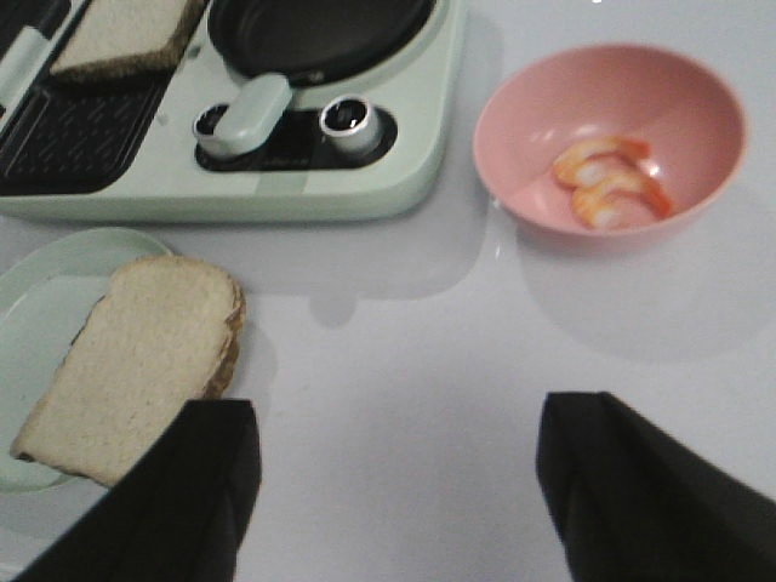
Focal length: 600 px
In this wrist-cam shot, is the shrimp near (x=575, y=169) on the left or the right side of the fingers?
Right.
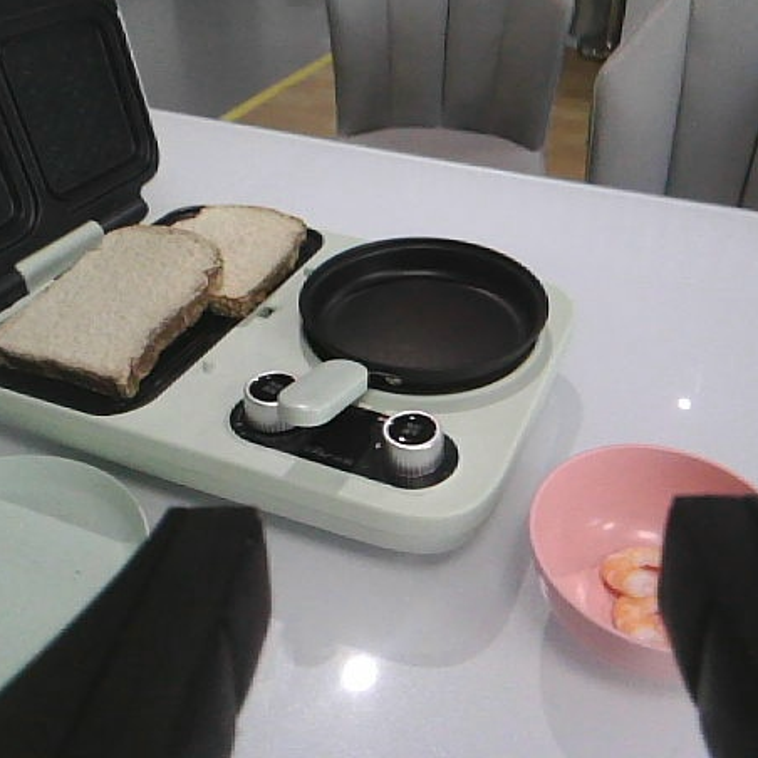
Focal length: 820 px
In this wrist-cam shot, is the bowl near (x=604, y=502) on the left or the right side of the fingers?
Right.
